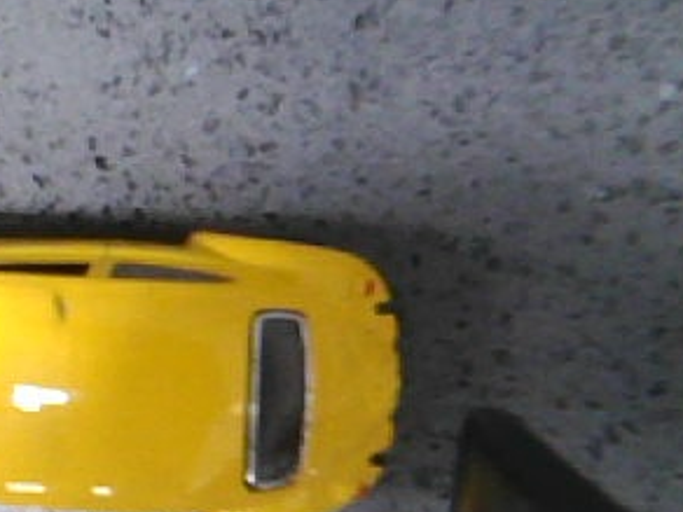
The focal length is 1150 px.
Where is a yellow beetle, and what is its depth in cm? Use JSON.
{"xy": [209, 375], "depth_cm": 16.8}
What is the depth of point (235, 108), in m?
0.201
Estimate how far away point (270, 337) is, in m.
0.172
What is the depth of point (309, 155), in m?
0.200
